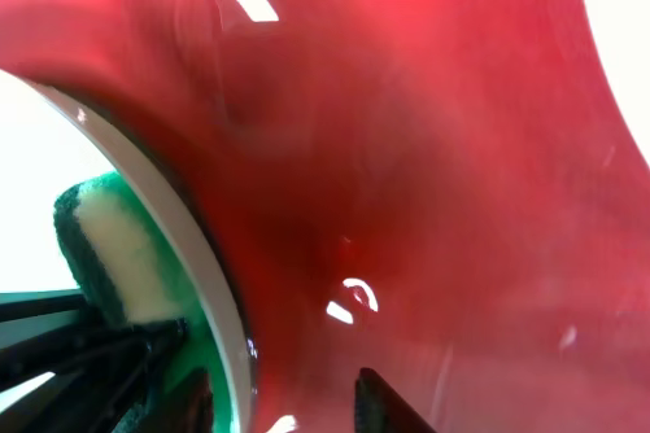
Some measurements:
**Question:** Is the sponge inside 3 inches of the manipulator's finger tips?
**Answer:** yes

